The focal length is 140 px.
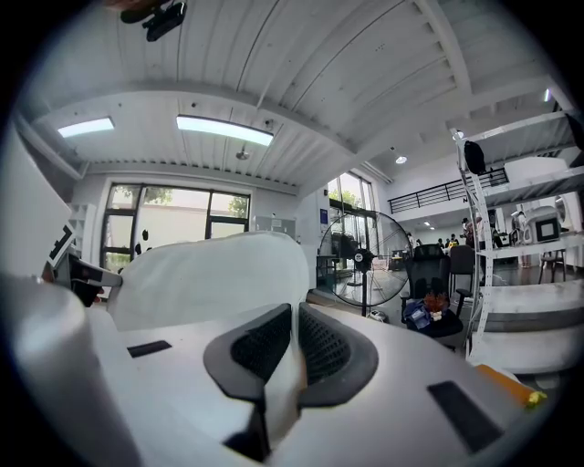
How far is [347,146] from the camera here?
2.10 metres

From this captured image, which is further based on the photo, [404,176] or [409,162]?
[404,176]

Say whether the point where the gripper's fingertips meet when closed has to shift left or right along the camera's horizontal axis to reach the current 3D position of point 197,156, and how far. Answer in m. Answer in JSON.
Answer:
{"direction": "left", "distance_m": 2.019}

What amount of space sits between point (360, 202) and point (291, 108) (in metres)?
5.71

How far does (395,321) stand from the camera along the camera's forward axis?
1.52 m

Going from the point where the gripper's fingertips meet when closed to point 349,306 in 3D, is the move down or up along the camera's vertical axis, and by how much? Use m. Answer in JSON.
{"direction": "down", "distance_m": 1.235}

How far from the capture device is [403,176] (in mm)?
6270

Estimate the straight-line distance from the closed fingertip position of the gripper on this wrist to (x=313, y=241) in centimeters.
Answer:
413.8

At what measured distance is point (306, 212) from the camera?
4.22m

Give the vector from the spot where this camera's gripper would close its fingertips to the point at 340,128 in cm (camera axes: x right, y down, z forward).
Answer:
(75.8, -176.2, 175.6)

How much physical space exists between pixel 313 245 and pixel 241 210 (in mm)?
2155

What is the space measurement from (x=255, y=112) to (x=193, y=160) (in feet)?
6.12

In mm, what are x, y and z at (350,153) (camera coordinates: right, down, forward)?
(1013, -1437, 2187)

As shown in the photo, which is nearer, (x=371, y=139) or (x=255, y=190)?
(x=371, y=139)

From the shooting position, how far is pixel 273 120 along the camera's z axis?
173.7cm

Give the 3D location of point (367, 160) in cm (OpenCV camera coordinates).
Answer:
(133.9, -135.6, 220.4)

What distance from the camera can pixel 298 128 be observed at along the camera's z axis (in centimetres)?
168.7

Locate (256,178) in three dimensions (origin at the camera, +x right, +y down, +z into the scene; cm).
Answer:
(-97.3, -144.4, 340.2)

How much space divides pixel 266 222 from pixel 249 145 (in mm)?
1594

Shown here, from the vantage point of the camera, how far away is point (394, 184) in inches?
265.48

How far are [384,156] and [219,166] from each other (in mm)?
6733

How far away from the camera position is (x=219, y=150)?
7.495 ft

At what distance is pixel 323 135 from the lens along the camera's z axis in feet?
5.96

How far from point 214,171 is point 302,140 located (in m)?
2.16

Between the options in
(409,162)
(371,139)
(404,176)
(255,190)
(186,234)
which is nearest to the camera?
(371,139)

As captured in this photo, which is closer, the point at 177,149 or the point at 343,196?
the point at 177,149

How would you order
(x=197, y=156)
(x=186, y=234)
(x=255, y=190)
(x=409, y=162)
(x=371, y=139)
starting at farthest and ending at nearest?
(x=409, y=162)
(x=255, y=190)
(x=186, y=234)
(x=197, y=156)
(x=371, y=139)
